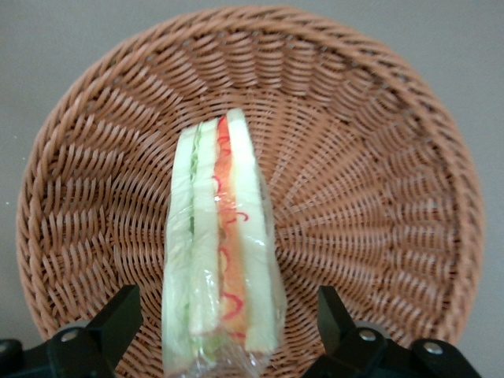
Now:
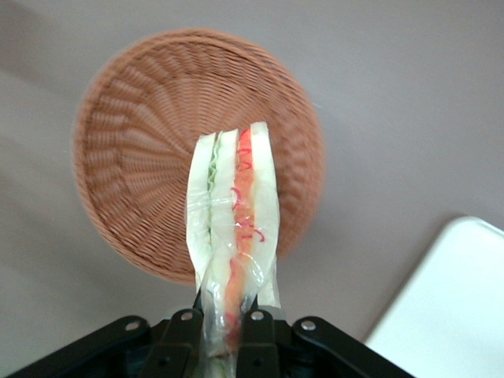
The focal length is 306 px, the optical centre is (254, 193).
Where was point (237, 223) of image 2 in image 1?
moved
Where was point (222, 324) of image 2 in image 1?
moved
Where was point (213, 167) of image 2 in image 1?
moved
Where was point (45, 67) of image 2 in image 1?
out of view
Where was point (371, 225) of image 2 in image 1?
out of view
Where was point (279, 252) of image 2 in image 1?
out of view
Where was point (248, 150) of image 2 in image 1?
moved
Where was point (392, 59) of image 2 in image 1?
out of view
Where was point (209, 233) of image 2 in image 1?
moved
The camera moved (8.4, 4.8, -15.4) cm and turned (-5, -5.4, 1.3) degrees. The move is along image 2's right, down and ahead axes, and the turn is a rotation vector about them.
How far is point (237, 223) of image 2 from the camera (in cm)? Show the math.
In image 1: it moved, so can't triangulate
Depth by eye ≈ 15.3 cm
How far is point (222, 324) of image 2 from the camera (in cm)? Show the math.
In image 1: it moved, so can't triangulate
Depth by eye ≈ 12.6 cm
